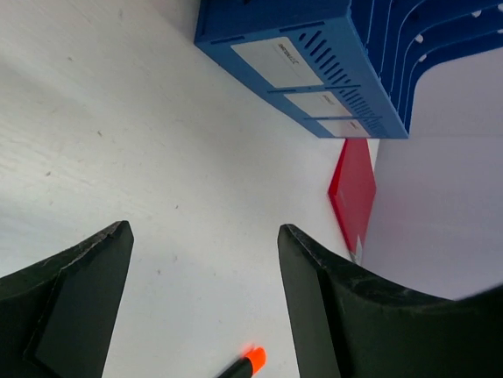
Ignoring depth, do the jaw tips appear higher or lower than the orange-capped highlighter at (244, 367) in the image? Higher.
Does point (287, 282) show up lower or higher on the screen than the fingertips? Lower.
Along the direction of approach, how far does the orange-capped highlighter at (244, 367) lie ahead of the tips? 0.011 m.
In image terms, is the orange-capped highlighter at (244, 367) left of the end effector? No.
